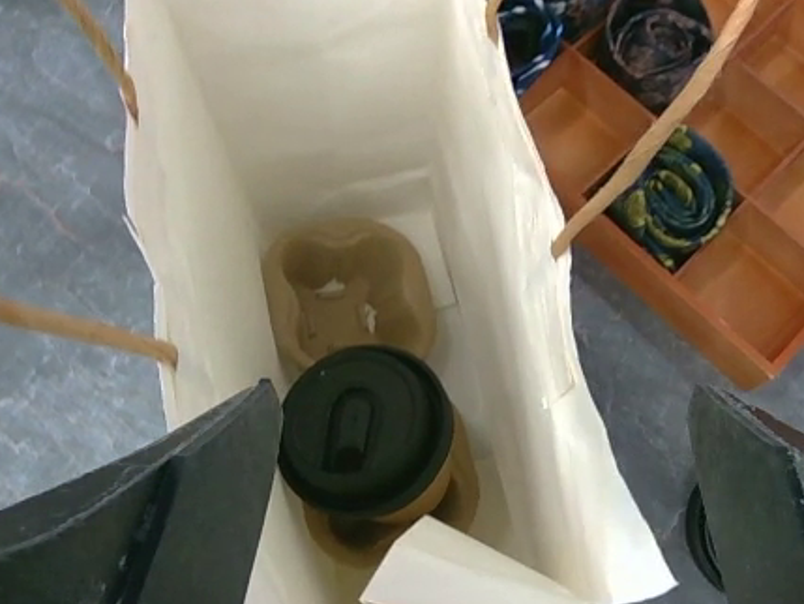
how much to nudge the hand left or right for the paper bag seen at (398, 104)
1.7 inches left
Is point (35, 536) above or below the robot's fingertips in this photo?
below
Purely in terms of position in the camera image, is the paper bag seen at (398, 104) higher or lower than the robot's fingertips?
higher
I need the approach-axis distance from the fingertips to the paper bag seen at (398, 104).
about 9.3 inches
